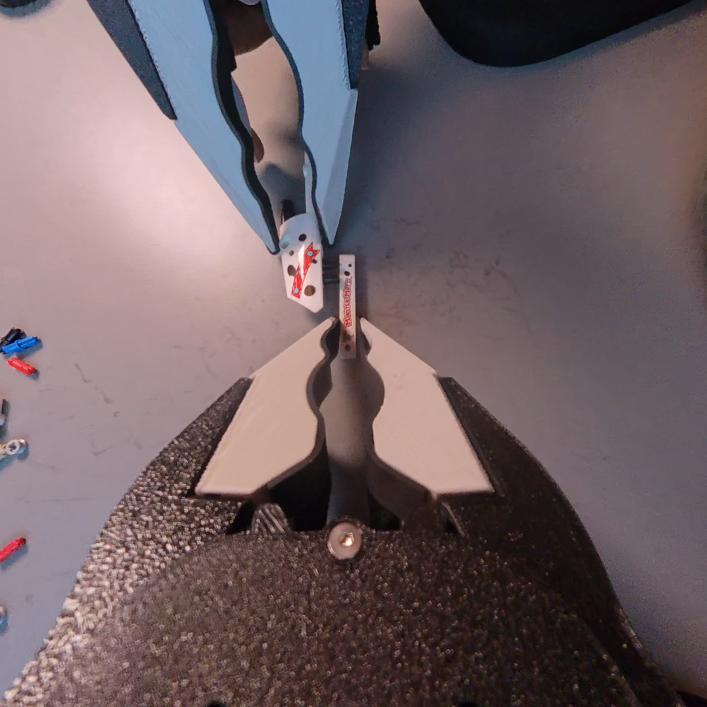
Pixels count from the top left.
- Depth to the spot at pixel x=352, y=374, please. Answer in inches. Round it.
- Approximately 6in.
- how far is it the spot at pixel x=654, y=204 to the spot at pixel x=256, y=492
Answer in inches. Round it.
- Approximately 9in.
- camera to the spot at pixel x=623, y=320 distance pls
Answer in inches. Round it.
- Approximately 6in.
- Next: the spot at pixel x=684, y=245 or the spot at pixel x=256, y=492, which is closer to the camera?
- The spot at pixel x=256, y=492.
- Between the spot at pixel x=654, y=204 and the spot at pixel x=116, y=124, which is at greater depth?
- The spot at pixel x=116, y=124.
